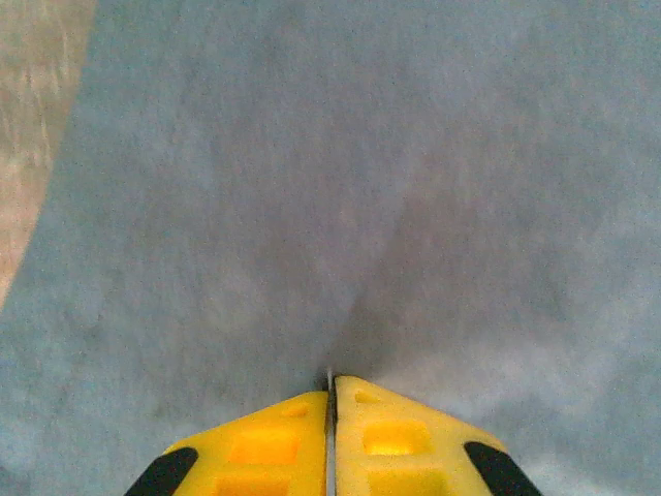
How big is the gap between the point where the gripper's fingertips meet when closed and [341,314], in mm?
21

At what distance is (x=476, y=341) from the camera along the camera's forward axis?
92 mm

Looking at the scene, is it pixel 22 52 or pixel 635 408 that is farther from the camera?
pixel 635 408

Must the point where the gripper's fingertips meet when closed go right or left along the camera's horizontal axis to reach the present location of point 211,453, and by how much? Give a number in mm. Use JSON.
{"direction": "left", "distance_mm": 19}

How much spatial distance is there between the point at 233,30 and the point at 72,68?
3.2cm

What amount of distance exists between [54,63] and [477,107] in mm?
82

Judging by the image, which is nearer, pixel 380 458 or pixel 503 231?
pixel 380 458

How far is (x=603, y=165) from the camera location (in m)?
0.08

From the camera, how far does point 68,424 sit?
0.10 meters

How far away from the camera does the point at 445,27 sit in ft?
0.25

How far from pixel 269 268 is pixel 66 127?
0.05 metres

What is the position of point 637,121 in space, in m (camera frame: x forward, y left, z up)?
(0.081, -0.063, 0.026)

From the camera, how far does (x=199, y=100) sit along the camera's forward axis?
7.9 cm

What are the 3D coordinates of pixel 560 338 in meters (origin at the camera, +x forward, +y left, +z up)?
(0.092, -0.053, -0.020)

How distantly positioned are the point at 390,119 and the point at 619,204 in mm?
52

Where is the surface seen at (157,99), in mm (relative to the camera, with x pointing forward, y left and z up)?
(78, 33, 29)

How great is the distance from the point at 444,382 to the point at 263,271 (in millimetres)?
49

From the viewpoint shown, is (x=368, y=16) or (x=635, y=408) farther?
(x=635, y=408)

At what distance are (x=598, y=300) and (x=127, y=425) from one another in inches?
4.40

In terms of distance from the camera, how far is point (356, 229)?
0.09 metres

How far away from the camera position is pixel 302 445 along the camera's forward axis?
0.07 meters

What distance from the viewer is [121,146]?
0.264ft

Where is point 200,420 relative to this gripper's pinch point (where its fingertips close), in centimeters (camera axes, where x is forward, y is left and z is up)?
(0.1, 3.0, -0.5)

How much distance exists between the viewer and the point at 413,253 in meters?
0.09
